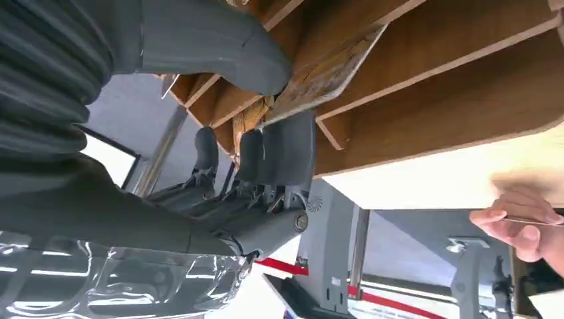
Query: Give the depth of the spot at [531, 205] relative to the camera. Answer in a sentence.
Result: The spot at [531, 205] is at a depth of 0.36 m.
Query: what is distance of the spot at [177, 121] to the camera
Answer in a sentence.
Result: The spot at [177, 121] appears at a camera distance of 1.30 m.
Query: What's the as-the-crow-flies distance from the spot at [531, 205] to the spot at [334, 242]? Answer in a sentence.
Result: The distance from the spot at [531, 205] to the spot at [334, 242] is 1.06 m.
